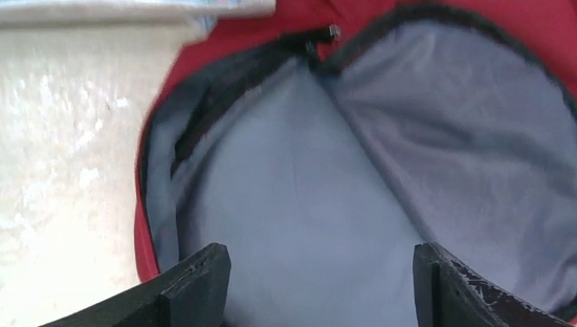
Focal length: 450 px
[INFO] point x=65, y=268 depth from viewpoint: 30.3 cm.
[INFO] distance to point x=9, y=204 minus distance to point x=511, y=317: 21.3 cm.
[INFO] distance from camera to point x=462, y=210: 31.8 cm.
